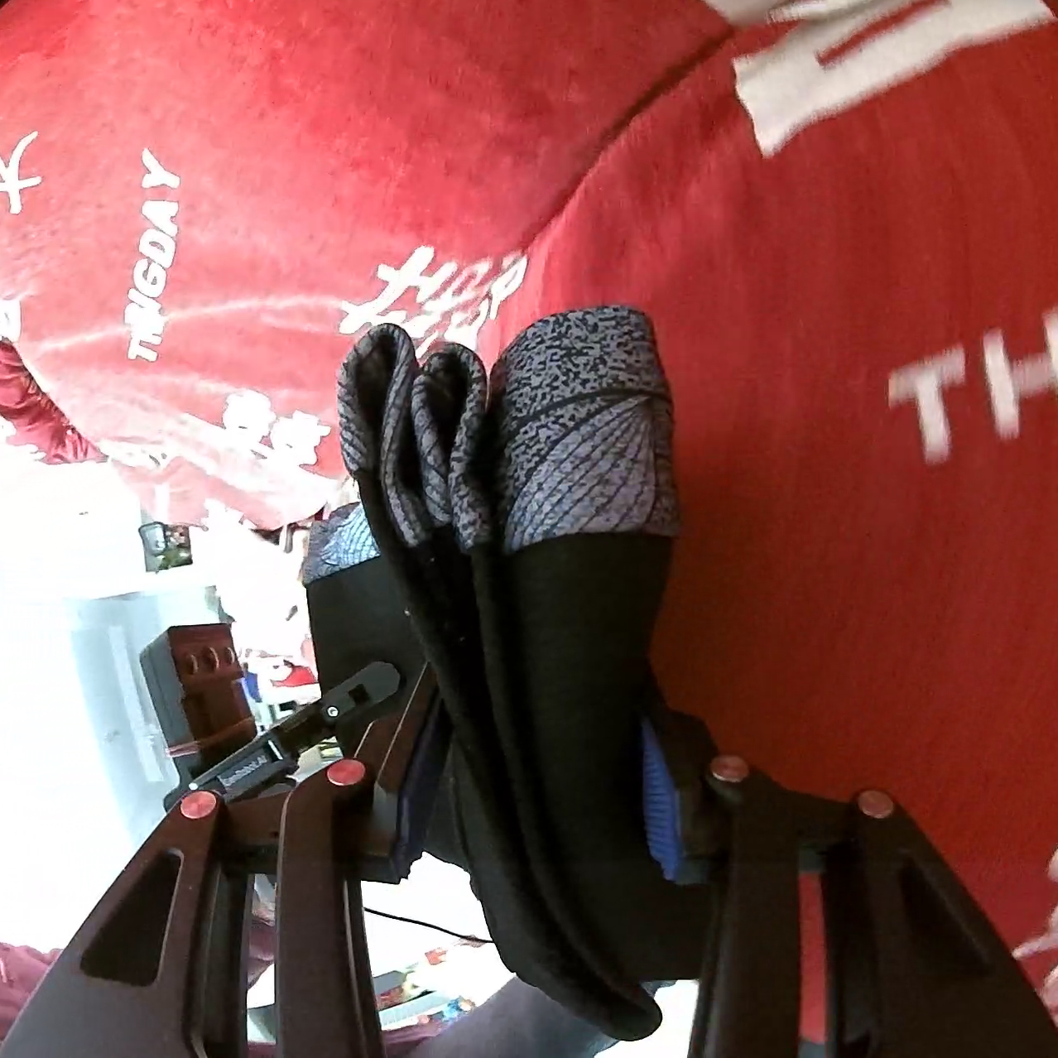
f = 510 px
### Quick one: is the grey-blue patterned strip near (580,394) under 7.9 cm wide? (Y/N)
Y

